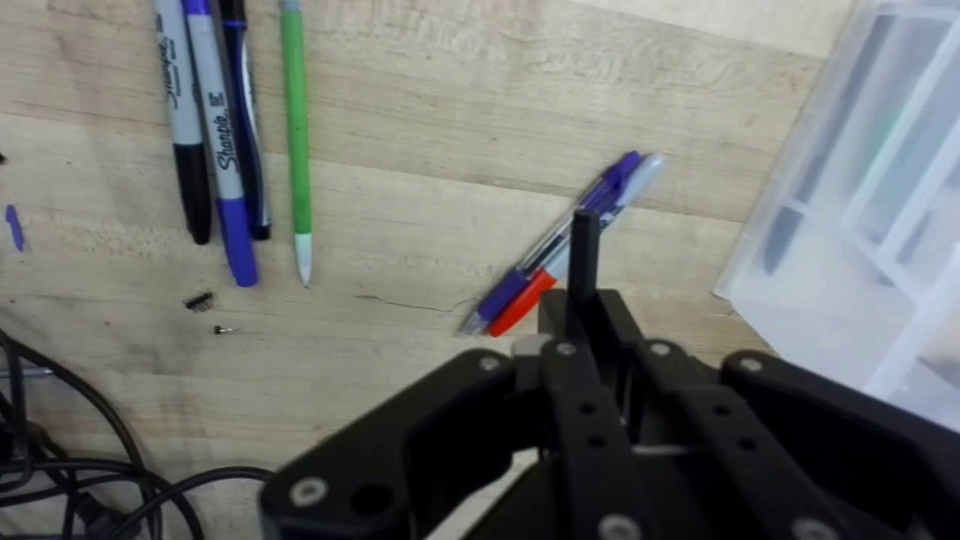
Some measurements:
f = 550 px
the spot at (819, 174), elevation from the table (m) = 0.023
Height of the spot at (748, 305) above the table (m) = 0.017
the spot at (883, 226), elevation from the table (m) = 0.076
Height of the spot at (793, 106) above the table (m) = 0.000
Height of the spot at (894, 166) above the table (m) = 0.064
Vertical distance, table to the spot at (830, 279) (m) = 0.062
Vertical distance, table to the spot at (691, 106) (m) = 0.000
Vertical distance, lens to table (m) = 0.275
